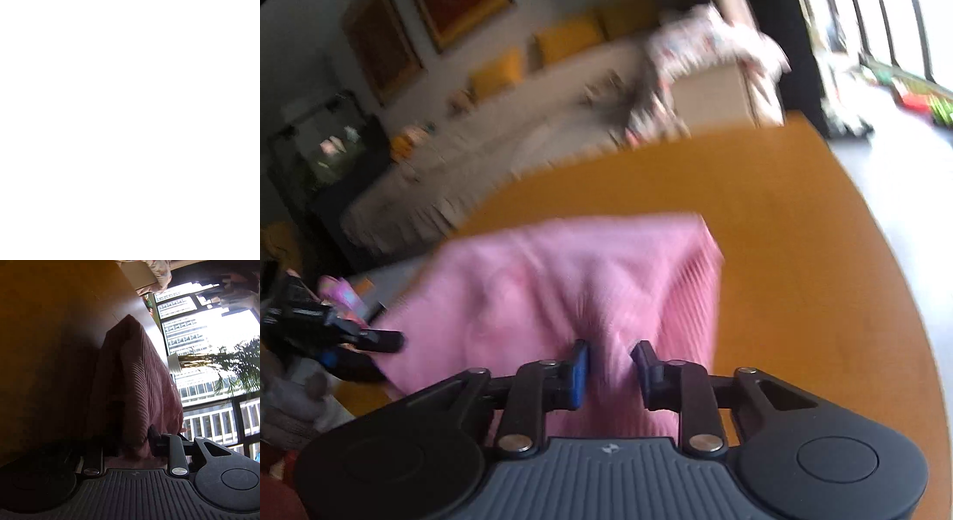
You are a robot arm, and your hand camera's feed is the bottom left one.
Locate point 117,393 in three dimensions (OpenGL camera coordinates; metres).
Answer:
(-0.010, -0.003, -0.115)

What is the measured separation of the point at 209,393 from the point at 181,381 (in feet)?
1.62

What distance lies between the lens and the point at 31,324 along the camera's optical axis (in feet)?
0.28

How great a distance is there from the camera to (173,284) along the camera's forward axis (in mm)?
1143

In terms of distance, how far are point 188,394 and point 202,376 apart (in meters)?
0.36

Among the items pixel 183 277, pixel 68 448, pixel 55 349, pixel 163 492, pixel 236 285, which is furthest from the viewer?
pixel 236 285

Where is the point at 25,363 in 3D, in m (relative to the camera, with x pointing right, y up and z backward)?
(-0.069, 0.018, -0.080)

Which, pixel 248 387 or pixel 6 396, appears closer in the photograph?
pixel 6 396

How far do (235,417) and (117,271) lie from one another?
7.362 ft

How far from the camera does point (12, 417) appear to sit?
65mm

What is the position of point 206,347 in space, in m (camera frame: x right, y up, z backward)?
(1.322, 0.731, -2.267)

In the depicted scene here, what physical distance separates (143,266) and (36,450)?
89.2 cm

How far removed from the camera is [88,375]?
13.6cm

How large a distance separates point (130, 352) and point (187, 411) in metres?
2.21

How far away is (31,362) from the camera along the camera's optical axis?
0.08m

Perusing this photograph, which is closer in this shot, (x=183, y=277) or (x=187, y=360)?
(x=183, y=277)

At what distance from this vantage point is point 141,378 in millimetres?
113

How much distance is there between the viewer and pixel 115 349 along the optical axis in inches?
5.09

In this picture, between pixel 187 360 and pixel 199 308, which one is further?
pixel 199 308

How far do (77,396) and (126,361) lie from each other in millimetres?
49

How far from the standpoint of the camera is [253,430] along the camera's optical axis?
1.54 m

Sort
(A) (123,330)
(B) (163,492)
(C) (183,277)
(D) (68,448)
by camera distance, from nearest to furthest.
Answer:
(B) (163,492)
(D) (68,448)
(A) (123,330)
(C) (183,277)

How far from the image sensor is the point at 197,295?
2.59 meters
